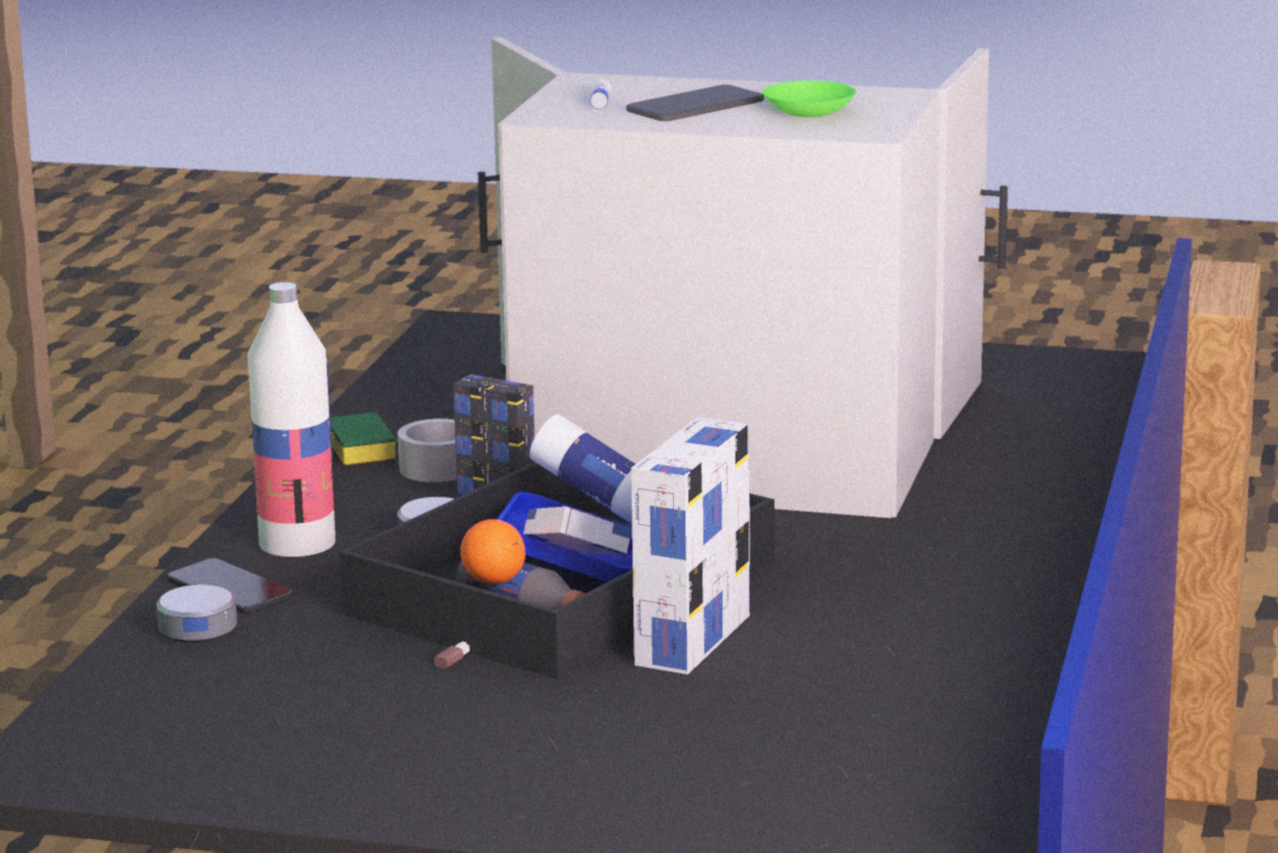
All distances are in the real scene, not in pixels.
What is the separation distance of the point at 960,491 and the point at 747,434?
0.506 metres

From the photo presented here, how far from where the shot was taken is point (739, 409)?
3.610 meters

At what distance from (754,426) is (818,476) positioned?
0.096 m

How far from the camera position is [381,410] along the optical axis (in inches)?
157.38

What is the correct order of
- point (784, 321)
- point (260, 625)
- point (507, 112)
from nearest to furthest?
point (260, 625), point (784, 321), point (507, 112)

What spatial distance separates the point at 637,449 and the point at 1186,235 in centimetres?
427.6

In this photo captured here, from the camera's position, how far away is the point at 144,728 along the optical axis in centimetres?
309.0

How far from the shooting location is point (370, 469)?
12.423ft

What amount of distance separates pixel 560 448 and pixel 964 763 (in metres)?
0.691

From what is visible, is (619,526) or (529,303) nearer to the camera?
(619,526)

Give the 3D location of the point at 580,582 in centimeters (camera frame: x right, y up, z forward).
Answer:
(-6.5, -17.5, 342.6)

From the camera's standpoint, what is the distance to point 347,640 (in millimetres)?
3291

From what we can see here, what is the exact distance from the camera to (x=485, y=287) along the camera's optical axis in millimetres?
7350

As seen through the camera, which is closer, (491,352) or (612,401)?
(612,401)

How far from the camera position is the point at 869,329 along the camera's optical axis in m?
3.536

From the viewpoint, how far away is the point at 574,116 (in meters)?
3.603

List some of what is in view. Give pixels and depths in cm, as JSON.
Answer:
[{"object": "bowl", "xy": [809, 97], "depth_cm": 363.9}]

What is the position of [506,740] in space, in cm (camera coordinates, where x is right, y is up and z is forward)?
(-13.2, -31.3, 305.1)
